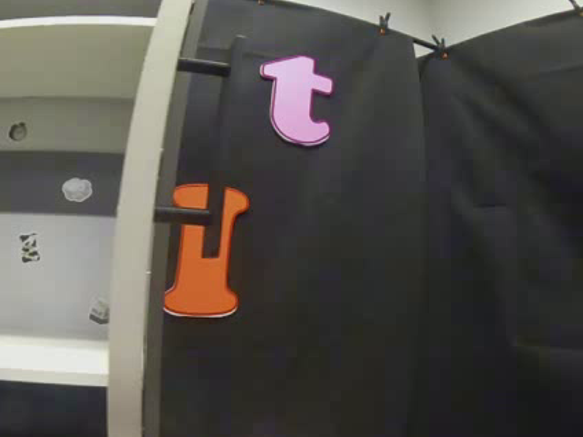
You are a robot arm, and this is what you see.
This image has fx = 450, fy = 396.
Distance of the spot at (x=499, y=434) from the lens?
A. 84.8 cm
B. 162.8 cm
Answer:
A.
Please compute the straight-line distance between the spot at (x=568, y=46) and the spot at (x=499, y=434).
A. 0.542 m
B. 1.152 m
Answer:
B.
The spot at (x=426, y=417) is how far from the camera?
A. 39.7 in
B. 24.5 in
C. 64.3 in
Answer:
A.
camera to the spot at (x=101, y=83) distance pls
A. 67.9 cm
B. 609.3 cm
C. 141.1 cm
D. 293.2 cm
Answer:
A.
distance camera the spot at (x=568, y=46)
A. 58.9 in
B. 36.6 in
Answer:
B.
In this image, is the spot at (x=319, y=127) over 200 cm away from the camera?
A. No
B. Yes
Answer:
A.
